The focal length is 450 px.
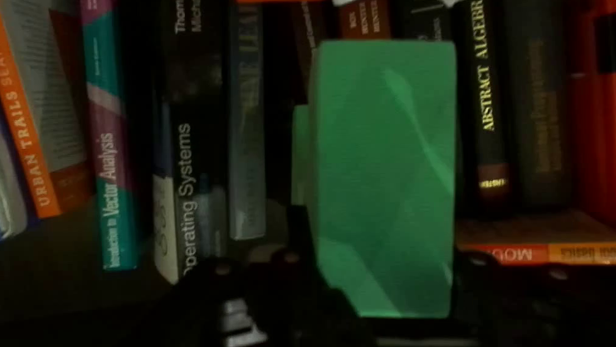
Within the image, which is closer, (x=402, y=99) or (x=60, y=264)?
(x=402, y=99)

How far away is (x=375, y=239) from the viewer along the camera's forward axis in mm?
121

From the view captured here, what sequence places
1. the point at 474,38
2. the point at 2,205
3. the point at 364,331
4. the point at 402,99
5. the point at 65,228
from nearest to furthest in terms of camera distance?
the point at 364,331 < the point at 402,99 < the point at 2,205 < the point at 474,38 < the point at 65,228

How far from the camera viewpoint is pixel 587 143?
25.7cm

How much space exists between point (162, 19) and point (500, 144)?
210 millimetres

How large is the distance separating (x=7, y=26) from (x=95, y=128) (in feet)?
0.24

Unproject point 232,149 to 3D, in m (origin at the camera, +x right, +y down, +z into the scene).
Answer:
(-0.046, -0.015, 0.272)

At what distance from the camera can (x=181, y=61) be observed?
0.851 ft

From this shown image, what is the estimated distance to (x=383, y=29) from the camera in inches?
11.02

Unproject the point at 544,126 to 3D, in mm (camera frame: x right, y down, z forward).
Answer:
(133, -27, 264)

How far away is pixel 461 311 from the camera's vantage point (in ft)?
0.39

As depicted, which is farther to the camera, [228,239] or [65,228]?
[65,228]

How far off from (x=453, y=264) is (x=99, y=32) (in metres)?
0.25

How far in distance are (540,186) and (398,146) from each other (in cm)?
18.8

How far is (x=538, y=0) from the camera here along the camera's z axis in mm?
255

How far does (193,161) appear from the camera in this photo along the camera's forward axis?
264 millimetres

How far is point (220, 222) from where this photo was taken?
0.27 metres

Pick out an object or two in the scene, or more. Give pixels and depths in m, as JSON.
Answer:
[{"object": "green block", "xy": [384, 169], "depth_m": 0.120}]
